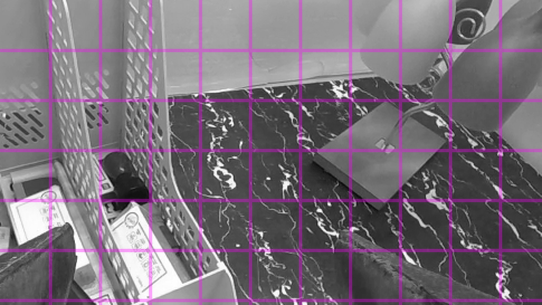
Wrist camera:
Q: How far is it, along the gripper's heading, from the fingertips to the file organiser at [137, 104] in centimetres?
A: 30.3
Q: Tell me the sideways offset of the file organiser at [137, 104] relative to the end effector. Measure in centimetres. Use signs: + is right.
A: -7.9
